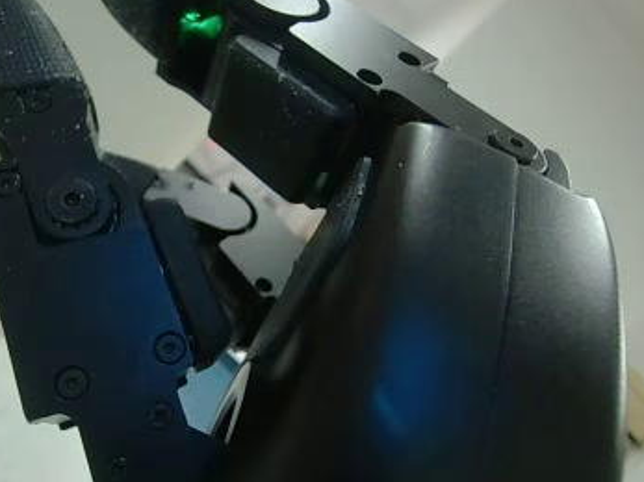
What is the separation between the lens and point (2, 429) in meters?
0.210

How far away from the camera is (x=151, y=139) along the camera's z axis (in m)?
0.230

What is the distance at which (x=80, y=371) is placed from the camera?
0.232 feet

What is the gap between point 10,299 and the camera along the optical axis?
0.233ft
